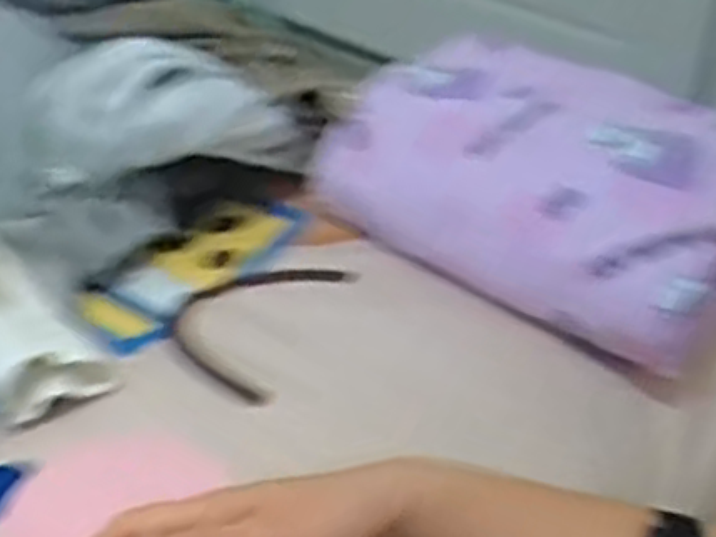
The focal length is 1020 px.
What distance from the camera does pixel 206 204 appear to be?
30.25 inches

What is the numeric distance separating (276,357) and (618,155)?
0.26 m

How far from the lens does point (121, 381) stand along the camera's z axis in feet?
2.02

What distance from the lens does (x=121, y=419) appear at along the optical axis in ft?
1.97

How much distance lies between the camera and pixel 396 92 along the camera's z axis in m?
0.76

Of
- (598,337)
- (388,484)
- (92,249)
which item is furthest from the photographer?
(92,249)

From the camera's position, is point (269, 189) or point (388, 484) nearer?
point (388, 484)

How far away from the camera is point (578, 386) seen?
0.64m

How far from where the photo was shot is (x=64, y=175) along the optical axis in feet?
2.31

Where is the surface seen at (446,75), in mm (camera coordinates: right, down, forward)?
(68, -148, 782)

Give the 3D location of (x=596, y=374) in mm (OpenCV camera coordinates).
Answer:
(152, 68, 647)

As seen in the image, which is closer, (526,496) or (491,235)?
(526,496)

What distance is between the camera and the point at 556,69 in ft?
2.50

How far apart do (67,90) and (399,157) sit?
0.23 meters

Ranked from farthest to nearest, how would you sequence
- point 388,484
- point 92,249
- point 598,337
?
point 92,249 → point 598,337 → point 388,484

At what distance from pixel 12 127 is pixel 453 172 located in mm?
294

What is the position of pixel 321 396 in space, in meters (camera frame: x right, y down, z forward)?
(-0.022, 0.078, 0.626)

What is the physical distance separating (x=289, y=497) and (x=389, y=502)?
4.4 centimetres

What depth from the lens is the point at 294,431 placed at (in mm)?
612

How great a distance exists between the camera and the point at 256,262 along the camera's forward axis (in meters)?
0.75

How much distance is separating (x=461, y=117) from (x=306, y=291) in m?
0.17

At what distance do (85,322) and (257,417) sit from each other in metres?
0.13

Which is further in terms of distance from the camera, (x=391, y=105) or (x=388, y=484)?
(x=391, y=105)
